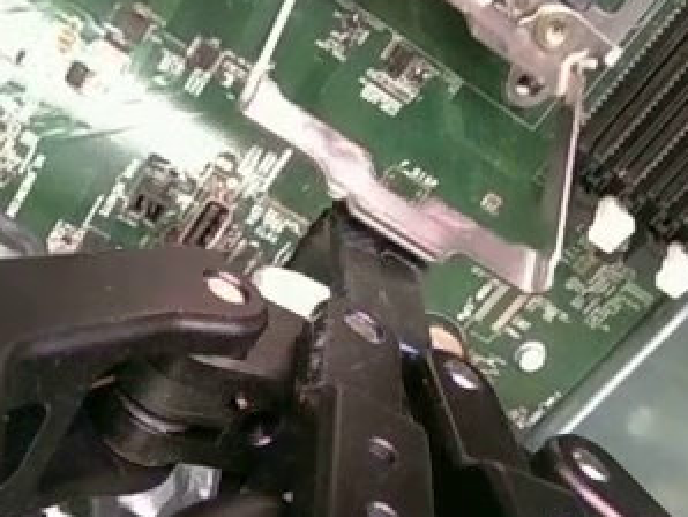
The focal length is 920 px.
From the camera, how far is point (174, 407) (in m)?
0.107

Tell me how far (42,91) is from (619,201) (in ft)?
0.410

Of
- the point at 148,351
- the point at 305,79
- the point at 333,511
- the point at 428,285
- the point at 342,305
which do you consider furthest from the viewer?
the point at 428,285

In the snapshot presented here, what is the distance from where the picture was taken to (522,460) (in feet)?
0.375

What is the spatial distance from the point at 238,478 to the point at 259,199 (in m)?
0.104

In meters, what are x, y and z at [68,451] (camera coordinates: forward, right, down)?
(0.102, -0.032, 0.022)

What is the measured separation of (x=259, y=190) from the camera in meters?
0.208

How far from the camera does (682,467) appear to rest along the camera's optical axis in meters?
0.196

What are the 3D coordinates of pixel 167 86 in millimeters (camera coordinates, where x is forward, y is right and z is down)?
(196, -38, -36)

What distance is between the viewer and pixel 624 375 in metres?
0.228

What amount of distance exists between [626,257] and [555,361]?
0.042 m

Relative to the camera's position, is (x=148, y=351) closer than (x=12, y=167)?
Yes

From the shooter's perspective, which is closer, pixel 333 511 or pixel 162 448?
pixel 333 511

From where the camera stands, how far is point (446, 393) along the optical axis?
12.1cm

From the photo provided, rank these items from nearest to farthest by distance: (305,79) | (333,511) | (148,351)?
(333,511), (148,351), (305,79)

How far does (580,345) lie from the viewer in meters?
0.232

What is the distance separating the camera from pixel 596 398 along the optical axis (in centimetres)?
23.2

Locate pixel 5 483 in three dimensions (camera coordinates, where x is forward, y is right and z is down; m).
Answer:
(0.090, -0.035, 0.023)

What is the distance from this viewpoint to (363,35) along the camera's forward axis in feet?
0.634

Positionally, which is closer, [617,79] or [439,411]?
[439,411]

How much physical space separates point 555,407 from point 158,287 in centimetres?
15.9
